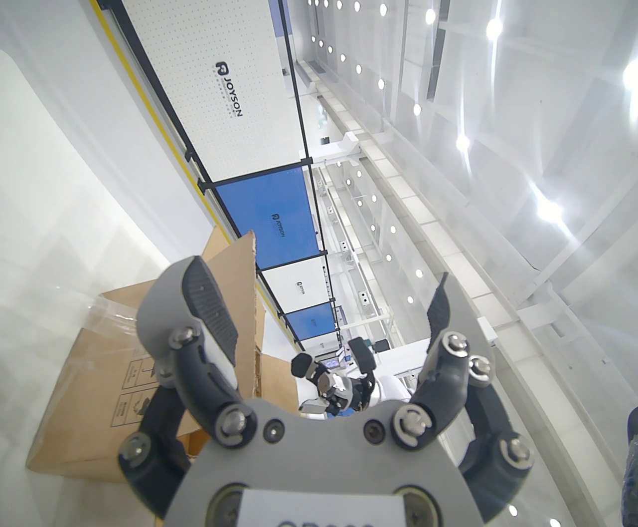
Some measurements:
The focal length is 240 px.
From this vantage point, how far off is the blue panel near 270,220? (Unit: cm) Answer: 295.2 cm
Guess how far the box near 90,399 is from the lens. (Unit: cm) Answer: 21.3 cm
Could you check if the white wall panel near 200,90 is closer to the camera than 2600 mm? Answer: yes
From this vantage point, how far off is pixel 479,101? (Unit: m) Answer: 4.276 m
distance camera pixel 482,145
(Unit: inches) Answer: 177.8 in
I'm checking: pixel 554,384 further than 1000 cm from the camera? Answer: no
